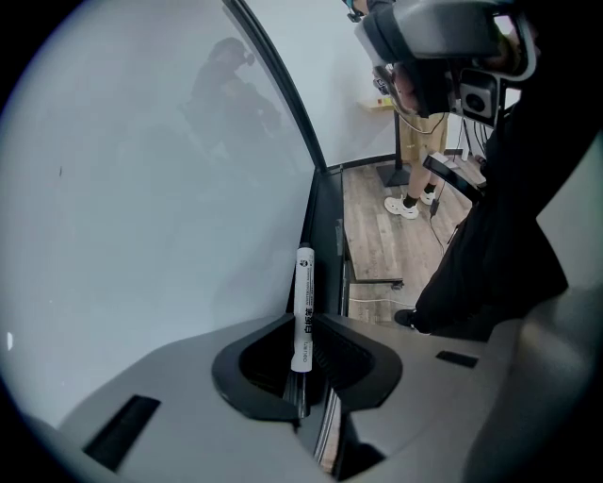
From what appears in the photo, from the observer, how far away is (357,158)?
1.428m

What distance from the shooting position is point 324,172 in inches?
9.76

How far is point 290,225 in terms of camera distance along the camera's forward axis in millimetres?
151

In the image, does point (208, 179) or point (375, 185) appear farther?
point (375, 185)

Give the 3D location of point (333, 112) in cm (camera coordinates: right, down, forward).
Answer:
(29.1, -126.1, 106.9)

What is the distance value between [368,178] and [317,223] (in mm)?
1459

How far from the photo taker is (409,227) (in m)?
0.928

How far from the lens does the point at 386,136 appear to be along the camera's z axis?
113.8 centimetres

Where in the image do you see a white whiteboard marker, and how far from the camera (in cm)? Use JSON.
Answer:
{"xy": [303, 302], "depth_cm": 10.8}

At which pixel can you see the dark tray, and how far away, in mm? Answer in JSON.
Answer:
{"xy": [326, 222], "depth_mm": 177}

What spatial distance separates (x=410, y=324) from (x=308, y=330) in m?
0.793

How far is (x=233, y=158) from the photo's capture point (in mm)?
86

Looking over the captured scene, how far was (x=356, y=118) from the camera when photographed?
107.2 centimetres

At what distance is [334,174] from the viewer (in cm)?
23.2

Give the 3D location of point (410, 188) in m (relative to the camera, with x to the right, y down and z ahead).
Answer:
(0.765, -0.397, 0.837)

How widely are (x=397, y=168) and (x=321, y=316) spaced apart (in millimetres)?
1578

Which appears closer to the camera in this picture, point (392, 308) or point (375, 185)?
point (392, 308)

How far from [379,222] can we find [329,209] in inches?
41.17

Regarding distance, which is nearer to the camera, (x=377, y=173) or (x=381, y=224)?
(x=381, y=224)
